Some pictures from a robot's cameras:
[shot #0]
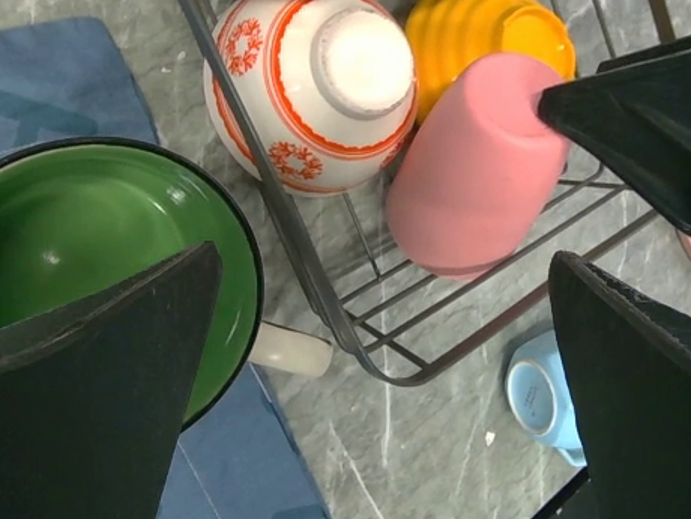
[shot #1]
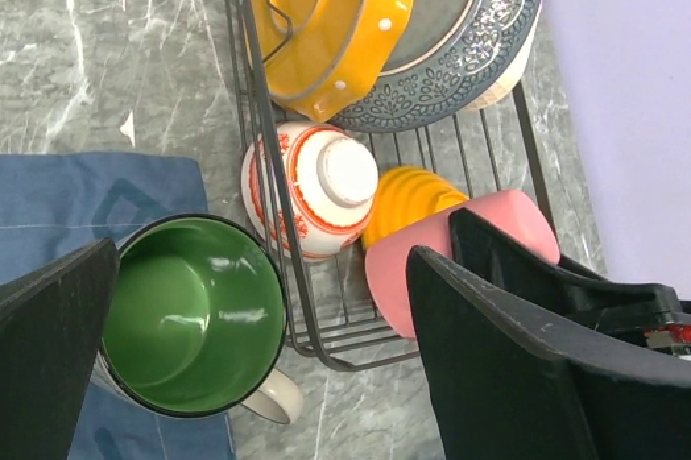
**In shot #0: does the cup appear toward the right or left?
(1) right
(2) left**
(1)

